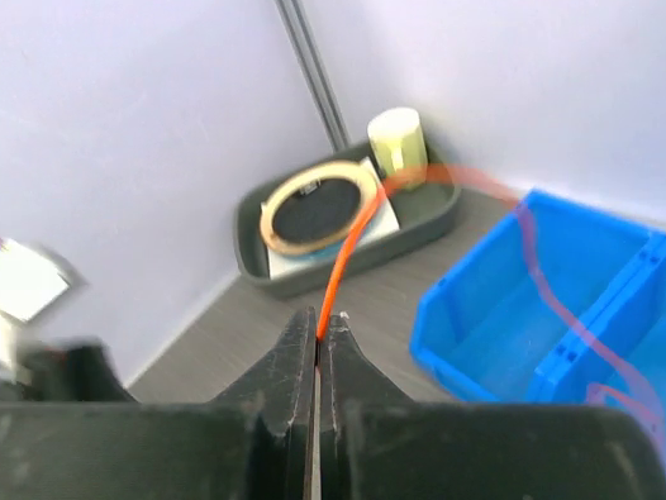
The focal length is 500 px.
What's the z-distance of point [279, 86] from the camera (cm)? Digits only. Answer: 85.9
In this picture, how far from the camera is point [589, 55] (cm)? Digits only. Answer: 56.7
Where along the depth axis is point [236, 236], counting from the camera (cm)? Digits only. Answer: 79.3
